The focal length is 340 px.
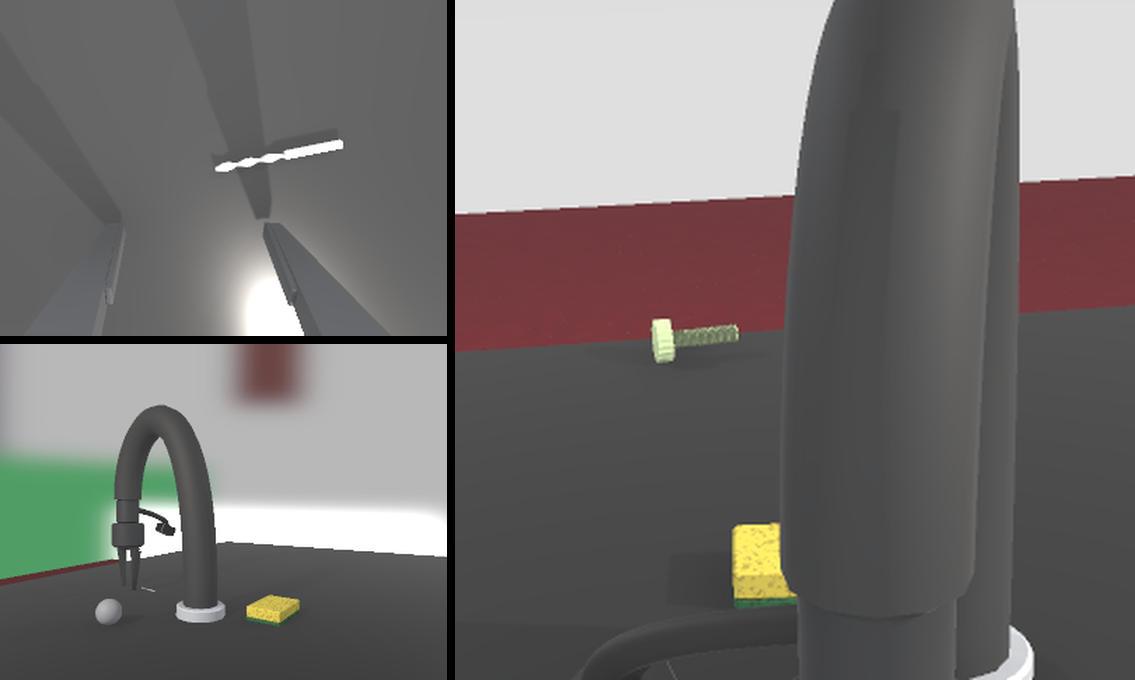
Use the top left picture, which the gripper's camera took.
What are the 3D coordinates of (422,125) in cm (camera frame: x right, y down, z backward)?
(7.7, -1.7, -15.1)

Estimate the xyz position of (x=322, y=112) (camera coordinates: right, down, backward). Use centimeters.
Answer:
(3.7, -2.2, -14.1)

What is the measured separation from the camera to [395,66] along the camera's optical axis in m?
0.14

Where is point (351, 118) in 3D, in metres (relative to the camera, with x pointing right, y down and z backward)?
(0.048, -0.020, -0.144)

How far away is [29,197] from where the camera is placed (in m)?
0.13

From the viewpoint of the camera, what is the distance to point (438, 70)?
141mm

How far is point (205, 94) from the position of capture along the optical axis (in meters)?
0.13

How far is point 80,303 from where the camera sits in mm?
104

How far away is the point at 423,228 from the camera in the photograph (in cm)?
17.7

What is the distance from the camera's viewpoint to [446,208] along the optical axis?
0.17 metres

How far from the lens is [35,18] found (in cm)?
10.5

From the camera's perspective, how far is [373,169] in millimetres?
157
